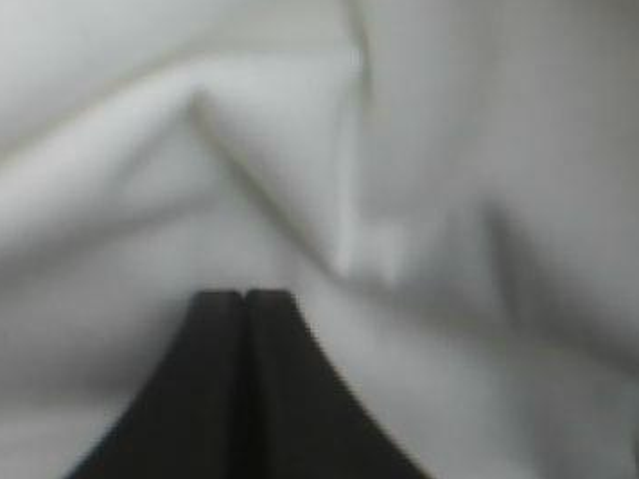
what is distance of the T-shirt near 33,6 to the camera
Around 11.1 cm
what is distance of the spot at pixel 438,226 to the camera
Around 14.0 cm
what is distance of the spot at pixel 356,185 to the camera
Around 13.4 cm
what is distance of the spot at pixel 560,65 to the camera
Around 14.6 cm
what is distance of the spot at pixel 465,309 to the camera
Around 14.5 cm
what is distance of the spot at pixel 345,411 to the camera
Around 8.9 cm
